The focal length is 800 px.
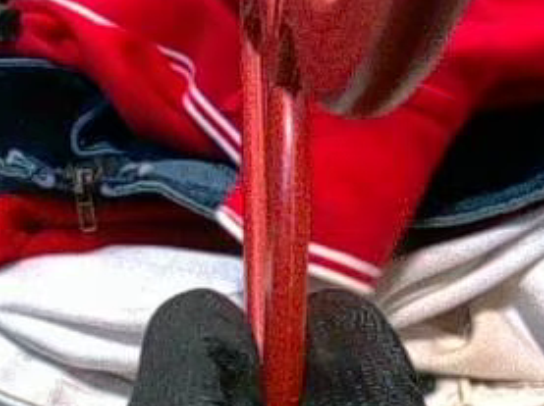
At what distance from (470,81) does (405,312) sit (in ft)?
0.257

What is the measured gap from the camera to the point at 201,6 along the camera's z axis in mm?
305

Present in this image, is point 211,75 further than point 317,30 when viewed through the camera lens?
Yes

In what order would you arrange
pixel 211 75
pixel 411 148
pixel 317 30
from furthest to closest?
1. pixel 211 75
2. pixel 411 148
3. pixel 317 30

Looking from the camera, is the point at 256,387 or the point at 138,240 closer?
the point at 256,387

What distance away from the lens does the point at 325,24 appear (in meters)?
0.063

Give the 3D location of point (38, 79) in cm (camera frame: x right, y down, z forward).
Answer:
(-9.3, -4.9, 31.3)

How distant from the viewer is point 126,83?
0.982 feet

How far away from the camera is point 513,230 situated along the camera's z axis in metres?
0.277

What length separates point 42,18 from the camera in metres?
0.304

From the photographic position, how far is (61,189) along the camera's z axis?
26.7cm

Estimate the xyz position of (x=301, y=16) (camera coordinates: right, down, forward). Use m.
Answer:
(0.002, -0.016, 0.069)

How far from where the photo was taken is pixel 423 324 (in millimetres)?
285

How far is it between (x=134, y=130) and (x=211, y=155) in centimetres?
3.1

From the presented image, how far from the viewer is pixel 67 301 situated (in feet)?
0.867

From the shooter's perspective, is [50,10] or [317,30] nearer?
[317,30]

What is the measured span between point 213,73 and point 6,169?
0.084 m

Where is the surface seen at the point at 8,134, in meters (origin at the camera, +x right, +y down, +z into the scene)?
(-0.107, -0.028, 0.316)

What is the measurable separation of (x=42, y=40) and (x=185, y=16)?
55 millimetres

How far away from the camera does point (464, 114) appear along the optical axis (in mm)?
242

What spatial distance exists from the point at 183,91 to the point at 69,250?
0.074 m

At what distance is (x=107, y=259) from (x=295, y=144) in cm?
20.5

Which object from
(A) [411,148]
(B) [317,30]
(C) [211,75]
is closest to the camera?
(B) [317,30]
